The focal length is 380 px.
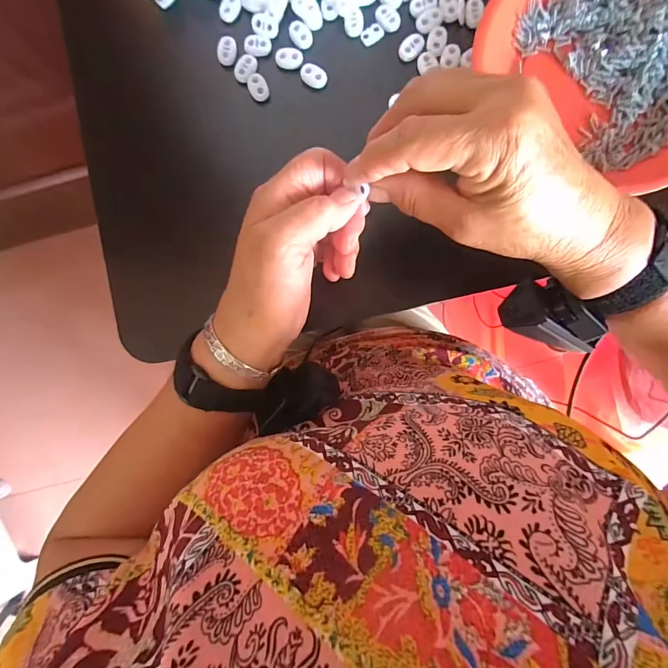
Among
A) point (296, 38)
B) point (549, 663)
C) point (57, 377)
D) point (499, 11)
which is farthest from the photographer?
point (57, 377)

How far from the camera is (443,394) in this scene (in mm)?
232

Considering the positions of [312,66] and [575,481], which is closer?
[575,481]

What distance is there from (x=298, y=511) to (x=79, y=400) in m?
1.60

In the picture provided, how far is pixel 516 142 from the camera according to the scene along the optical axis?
15.7 centimetres

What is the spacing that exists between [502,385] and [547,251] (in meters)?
0.18

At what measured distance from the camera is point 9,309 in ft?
4.28

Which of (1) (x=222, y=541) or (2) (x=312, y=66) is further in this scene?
(2) (x=312, y=66)

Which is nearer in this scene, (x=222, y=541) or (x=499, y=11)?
(x=222, y=541)

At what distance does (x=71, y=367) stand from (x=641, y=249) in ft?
5.59

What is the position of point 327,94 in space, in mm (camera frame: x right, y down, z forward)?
(-5, -204, 320)

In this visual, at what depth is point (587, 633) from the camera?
0.427 feet

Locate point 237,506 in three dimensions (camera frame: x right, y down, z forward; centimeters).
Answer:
(-4.7, 8.4, 18.5)

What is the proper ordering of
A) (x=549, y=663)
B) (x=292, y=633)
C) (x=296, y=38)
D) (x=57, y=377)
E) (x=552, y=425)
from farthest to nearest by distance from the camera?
(x=57, y=377) → (x=296, y=38) → (x=552, y=425) → (x=292, y=633) → (x=549, y=663)

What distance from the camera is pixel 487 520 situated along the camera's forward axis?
0.17 metres

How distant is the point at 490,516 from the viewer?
166 millimetres

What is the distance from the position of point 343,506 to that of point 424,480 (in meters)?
0.04

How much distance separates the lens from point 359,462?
0.20 metres

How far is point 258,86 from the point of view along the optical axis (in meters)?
0.31

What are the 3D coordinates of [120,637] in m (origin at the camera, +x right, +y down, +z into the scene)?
(-0.097, 0.138, 0.172)

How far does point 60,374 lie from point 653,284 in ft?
5.63

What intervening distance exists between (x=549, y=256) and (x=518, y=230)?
31 mm

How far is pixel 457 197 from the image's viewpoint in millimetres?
190
